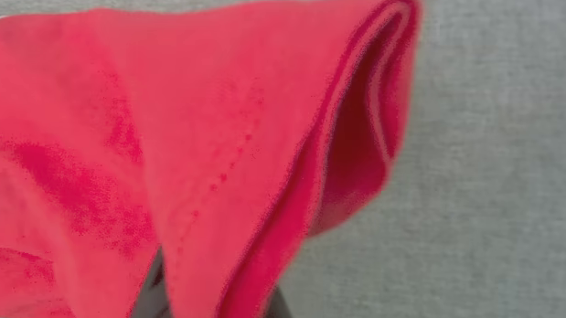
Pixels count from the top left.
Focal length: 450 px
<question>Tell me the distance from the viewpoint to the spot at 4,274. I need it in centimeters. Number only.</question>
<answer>16.7</answer>
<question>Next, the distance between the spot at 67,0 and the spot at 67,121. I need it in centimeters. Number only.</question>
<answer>5.6</answer>
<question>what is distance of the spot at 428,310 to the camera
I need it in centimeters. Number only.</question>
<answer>15.4</answer>
